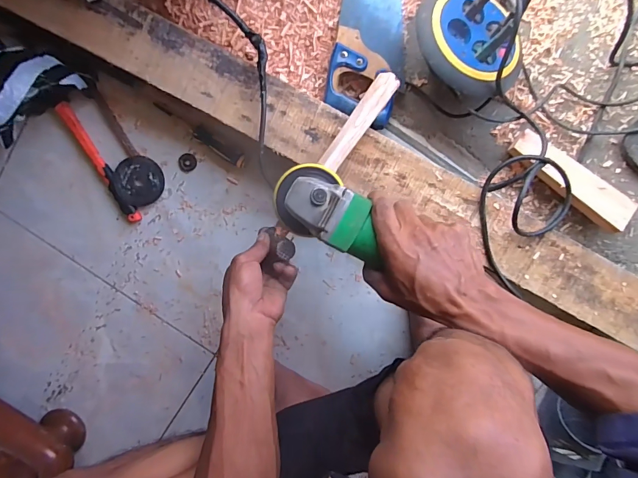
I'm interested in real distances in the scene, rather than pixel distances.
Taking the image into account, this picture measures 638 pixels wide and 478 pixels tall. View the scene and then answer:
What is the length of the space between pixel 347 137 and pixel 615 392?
0.375 meters

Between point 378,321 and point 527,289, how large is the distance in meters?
0.235

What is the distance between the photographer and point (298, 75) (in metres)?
0.569

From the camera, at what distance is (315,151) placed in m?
0.506

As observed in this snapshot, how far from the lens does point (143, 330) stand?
25.85 inches

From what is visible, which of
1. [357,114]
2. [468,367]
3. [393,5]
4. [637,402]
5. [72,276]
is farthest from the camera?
[72,276]

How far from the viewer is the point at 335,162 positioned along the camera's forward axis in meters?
0.476

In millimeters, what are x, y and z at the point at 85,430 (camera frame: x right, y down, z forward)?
(-451, 370, 690)

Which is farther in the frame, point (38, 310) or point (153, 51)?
point (38, 310)

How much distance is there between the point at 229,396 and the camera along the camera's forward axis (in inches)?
14.81

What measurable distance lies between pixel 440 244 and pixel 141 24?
49.9cm

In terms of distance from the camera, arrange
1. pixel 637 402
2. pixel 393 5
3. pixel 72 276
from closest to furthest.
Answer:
pixel 637 402
pixel 393 5
pixel 72 276

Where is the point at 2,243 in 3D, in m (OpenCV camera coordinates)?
(-0.575, 0.008, 0.651)

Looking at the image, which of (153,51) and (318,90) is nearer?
(153,51)

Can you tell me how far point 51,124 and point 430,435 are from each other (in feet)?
2.353

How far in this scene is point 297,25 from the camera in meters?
0.556

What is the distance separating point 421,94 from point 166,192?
0.451 m

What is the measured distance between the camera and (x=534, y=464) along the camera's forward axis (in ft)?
0.621

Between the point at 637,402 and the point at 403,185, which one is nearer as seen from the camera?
the point at 637,402

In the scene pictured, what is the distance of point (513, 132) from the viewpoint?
1.839 ft

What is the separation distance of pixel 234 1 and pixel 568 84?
530mm

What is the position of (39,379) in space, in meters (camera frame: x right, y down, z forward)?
(-0.530, 0.267, 0.678)

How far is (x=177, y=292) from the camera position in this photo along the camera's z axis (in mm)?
646
